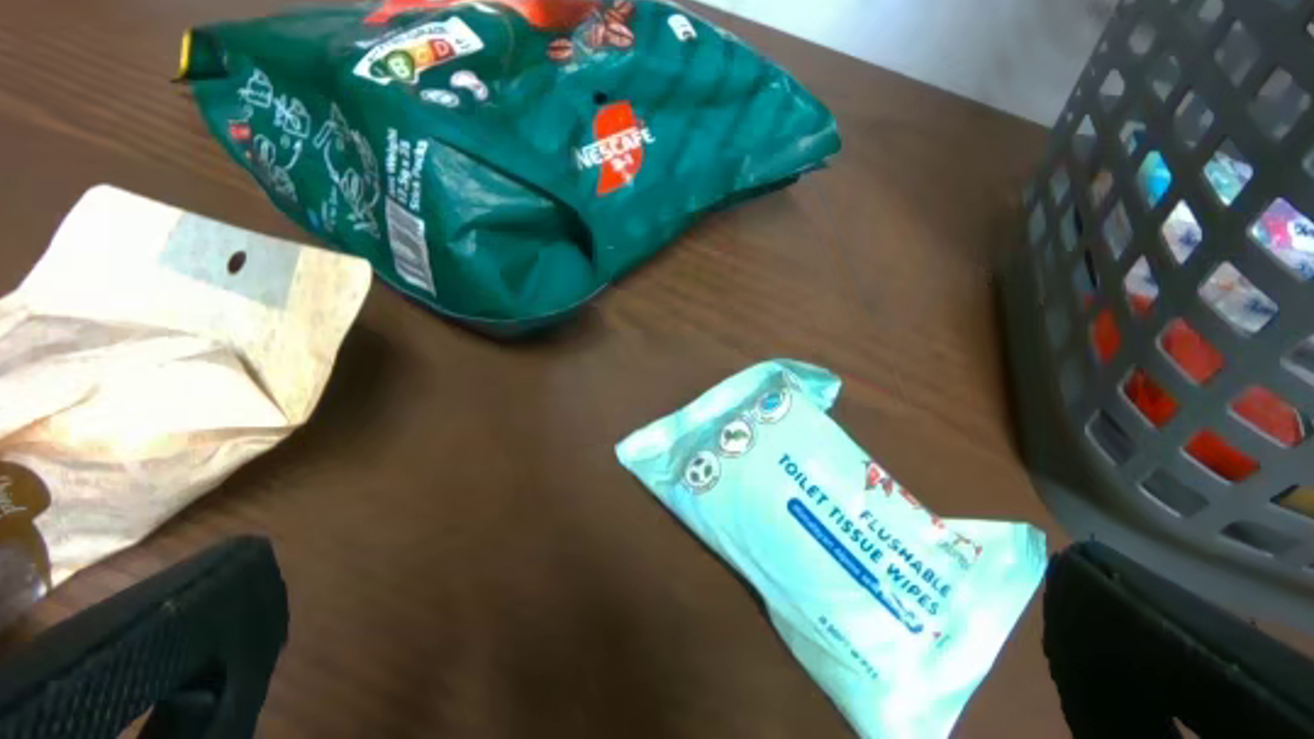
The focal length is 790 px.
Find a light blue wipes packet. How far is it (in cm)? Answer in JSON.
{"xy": [895, 589], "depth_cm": 22.0}
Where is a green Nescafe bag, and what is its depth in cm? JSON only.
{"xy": [496, 128], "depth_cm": 27.5}
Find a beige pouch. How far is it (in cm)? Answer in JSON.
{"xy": [88, 398], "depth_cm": 19.2}
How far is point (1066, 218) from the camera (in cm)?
34.3
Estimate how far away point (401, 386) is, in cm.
27.7
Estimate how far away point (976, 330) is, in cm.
38.8
